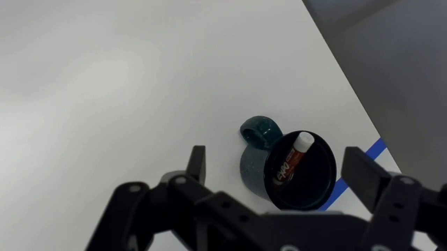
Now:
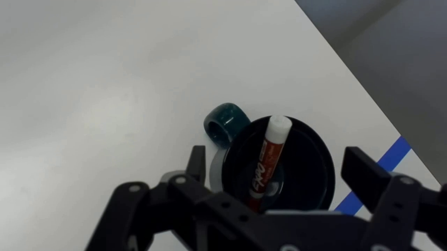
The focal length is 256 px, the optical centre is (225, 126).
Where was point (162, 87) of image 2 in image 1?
[207, 94]
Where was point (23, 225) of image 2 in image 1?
[108, 198]
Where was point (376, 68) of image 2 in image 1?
[363, 59]
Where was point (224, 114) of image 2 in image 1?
[264, 127]
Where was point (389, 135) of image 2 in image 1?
[371, 137]
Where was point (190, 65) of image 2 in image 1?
[228, 76]
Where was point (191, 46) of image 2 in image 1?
[229, 60]
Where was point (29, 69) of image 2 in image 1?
[104, 76]
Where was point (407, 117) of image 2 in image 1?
[383, 105]
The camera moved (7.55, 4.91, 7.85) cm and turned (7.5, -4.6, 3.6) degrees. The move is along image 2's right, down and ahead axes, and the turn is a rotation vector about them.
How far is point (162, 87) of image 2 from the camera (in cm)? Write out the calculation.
In image 1: (207, 94)
Lens distortion: small
Corrected for the turn = (207, 94) rotated by (-7.5, 4.6, -3.6) degrees = (227, 128)
Shift in x = 227 − 162 = 65 px
Pixels from centre = 227 − 225 = 2 px
Depth = (focal length × move right − pixels from centre × move ahead) ÷ shift = (256 × 7.55 − 2 × 7.85) ÷ 65 = (1932.8 − 15.7) ÷ 65 = 1917.1 ÷ 65 = 29.5 cm
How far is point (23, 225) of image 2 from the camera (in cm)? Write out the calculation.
In image 1: (108, 198)
Lens distortion: small
Corrected for the turn = (108, 198) rotated by (-7.5, 4.6, -3.6) degrees = (133, 240)
Shift in x = 133 − 23 = 110 px
Pixels from centre = 133 − 225 = -92 px
Depth = (focal length × move right − pixels from centre × move ahead) ÷ shift = (256 × 7.55 − (-92) × 7.85) ÷ 110 = (1932.8 − (-722.2)) ÷ 110 = 2655 ÷ 110 = 24.1 cm
